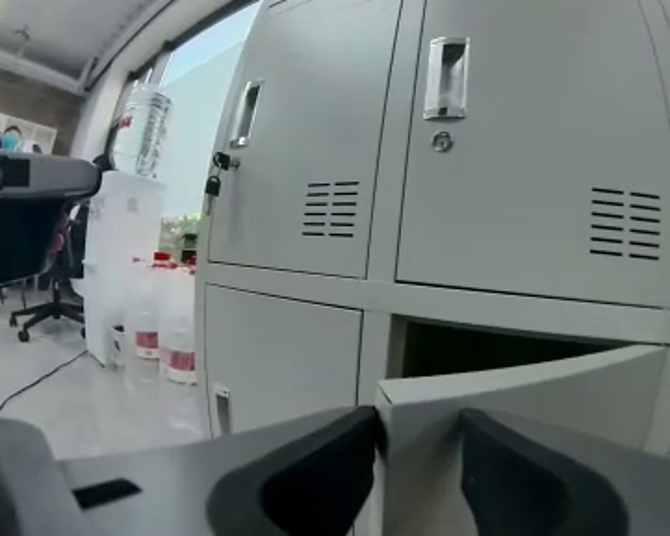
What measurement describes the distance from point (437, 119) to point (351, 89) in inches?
4.55

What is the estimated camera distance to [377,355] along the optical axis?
267 mm

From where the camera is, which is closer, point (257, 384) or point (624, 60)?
point (624, 60)

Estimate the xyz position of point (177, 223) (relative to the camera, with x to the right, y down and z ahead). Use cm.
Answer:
(-99.8, -27.3, 174.5)

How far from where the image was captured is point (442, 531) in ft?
0.317

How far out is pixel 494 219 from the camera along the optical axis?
0.213 meters

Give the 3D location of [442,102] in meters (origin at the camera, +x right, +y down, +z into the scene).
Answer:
(0.099, -0.167, 0.241)

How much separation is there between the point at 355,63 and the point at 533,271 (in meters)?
0.309

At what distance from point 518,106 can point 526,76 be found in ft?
0.122

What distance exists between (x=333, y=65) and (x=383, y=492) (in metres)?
0.411

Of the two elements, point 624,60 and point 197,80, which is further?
point 197,80

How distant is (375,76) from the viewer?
28.3 centimetres

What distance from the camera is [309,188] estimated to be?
32.0 centimetres

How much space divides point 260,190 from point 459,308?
28.0 centimetres

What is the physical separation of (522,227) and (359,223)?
0.157 m

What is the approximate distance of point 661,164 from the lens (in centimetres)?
12.8

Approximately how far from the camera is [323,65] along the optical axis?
12.78 inches

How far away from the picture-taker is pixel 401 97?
10.43 inches

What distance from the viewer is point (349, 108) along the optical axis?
29.8 cm

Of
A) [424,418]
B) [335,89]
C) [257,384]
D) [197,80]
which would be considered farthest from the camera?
[197,80]

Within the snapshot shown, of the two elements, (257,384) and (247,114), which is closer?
(257,384)

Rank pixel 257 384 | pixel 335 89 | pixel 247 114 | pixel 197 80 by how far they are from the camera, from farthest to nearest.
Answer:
pixel 197 80 → pixel 247 114 → pixel 257 384 → pixel 335 89

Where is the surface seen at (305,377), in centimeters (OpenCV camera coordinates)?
(-3.7, 12.3, 31.4)
